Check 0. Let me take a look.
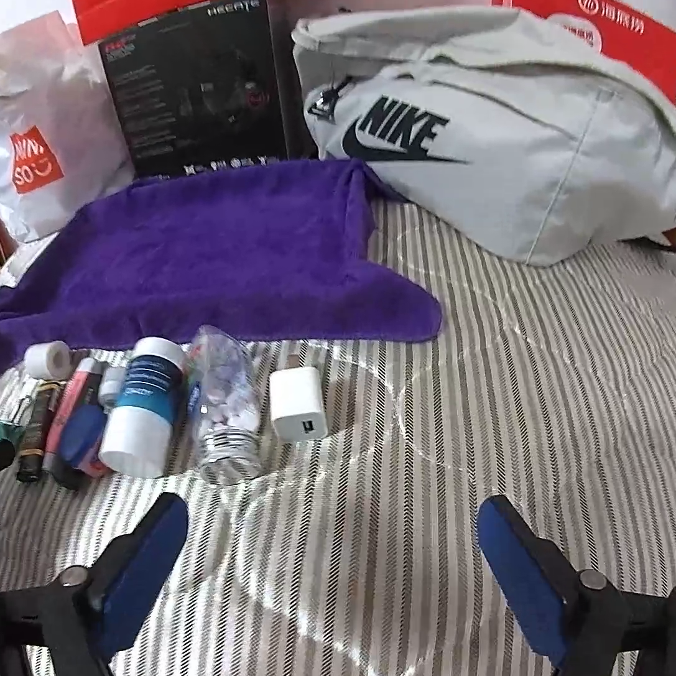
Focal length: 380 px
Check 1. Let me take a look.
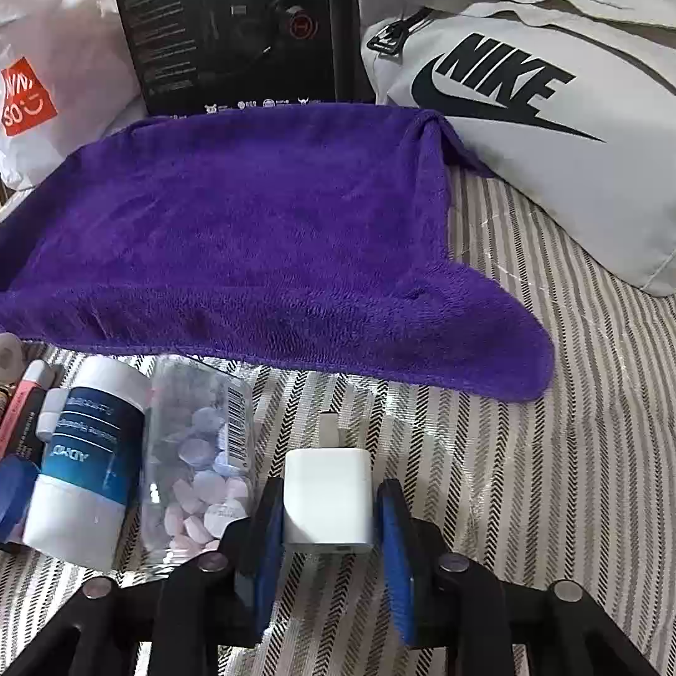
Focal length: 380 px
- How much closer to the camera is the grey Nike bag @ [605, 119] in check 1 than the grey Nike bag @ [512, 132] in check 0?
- 7.9 cm
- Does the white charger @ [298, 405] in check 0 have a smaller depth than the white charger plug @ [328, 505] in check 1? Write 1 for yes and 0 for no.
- 0
